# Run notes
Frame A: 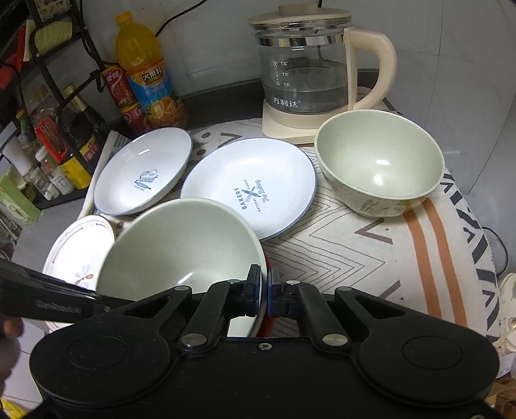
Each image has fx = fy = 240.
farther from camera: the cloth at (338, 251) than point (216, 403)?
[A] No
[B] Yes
[B] Yes
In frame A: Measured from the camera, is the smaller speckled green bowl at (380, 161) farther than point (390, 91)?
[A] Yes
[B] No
[B] No
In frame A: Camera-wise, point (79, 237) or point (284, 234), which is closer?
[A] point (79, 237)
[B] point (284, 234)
[B] point (284, 234)
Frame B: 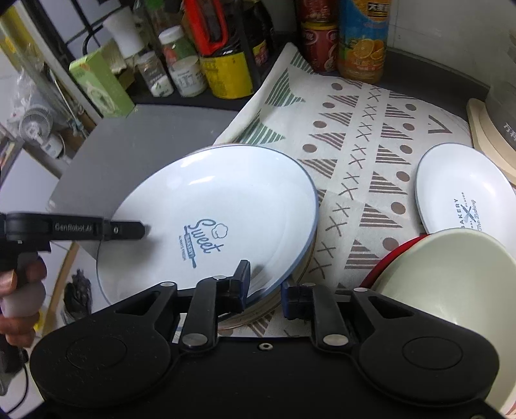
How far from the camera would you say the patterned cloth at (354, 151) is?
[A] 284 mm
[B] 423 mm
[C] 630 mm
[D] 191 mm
[A] 284 mm
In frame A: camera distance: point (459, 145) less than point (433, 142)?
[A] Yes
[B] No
[B] No
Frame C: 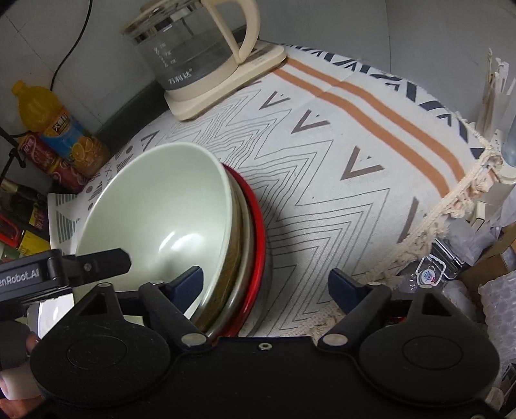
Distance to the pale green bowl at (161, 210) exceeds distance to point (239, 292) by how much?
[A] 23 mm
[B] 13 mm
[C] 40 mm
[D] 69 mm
[D] 69 mm
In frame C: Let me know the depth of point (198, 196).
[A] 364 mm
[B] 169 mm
[B] 169 mm
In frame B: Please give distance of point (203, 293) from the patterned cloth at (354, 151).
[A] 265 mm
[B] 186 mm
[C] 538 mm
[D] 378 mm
[A] 265 mm
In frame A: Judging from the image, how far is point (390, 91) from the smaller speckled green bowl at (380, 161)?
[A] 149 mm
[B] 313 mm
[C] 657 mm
[B] 313 mm
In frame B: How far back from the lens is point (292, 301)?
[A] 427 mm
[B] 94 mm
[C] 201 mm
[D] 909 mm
[B] 94 mm
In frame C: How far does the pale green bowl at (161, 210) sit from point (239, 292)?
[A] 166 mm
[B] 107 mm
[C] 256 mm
[B] 107 mm
